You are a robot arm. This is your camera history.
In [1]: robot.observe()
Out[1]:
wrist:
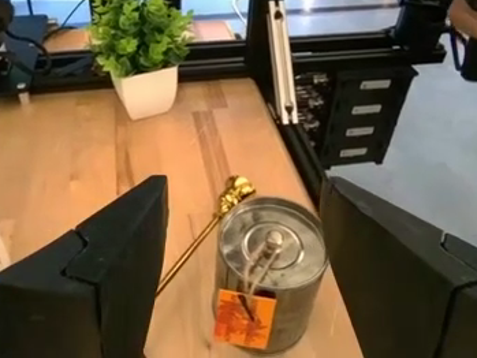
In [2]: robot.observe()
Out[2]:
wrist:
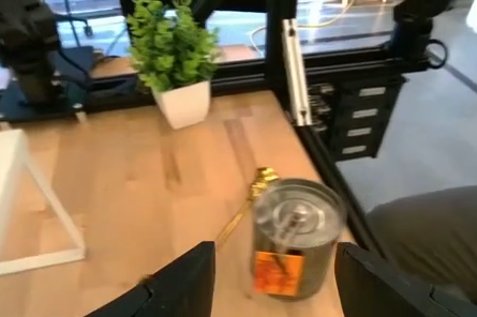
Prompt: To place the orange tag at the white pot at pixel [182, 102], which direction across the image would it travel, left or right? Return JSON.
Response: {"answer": "left"}

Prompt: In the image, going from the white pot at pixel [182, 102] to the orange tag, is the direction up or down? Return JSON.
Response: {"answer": "down"}

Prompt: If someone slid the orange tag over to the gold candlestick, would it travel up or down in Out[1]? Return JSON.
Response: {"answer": "up"}

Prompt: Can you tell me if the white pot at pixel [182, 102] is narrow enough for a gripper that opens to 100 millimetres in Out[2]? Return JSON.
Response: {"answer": true}

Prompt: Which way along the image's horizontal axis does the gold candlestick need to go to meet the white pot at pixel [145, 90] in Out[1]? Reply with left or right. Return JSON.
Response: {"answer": "left"}

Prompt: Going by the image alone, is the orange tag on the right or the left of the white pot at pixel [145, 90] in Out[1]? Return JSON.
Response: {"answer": "right"}

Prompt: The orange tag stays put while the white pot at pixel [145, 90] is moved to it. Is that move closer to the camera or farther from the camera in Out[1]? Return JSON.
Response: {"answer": "closer"}

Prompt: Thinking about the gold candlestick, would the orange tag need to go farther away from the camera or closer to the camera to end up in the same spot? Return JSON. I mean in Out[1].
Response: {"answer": "farther"}

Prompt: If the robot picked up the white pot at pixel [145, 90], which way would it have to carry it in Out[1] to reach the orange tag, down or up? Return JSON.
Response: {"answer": "down"}

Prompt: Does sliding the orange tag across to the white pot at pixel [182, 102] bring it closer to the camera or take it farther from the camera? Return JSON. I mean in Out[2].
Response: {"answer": "farther"}

